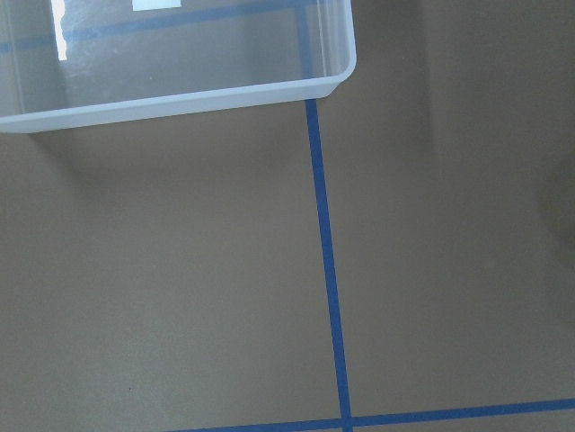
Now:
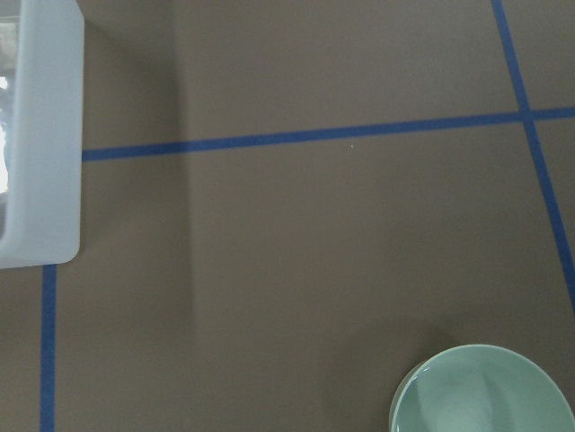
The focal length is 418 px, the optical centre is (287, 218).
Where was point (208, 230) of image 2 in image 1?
[441, 67]
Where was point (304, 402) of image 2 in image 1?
[518, 206]
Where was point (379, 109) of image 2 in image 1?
out of view
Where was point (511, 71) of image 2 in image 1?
out of view
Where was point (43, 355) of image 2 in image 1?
[314, 170]
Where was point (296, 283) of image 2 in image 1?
[517, 112]
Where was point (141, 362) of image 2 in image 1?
[390, 175]
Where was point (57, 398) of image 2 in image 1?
[328, 201]
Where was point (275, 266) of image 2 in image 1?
[499, 98]
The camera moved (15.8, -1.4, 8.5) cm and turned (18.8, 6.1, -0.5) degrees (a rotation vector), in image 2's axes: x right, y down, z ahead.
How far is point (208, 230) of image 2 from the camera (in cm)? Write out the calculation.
Same point in image 1: (441, 67)
Lens distortion: small
Without the rotation = (441, 67) rotated by (-18.8, -6.1, 0.5) degrees = (385, 214)
Disparity in x = 385 - 208 = 177 px
Pixels from centre = 385 - 287 = 98 px
Depth = (focal length × move right - pixels from centre × move ahead) / disparity = (418 × 15.8 - 98 × 8.5) / 177 = (6604.4 - 833) / 177 = 5771.4 / 177 = 32.6 cm
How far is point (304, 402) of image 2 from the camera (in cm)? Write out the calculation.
Same point in image 1: (518, 206)
Lens distortion: small
Without the rotation = (518, 206) rotated by (-18.8, -6.1, 0.5) degrees = (471, 346)
Disparity in x = 471 - 304 = 167 px
Pixels from centre = 471 - 287 = 184 px
Depth = (focal length × move right - pixels from centre × move ahead) / disparity = (418 × 15.8 - 184 × 8.5) / 167 = (6604.4 - 1564) / 167 = 5040.4 / 167 = 30.2 cm
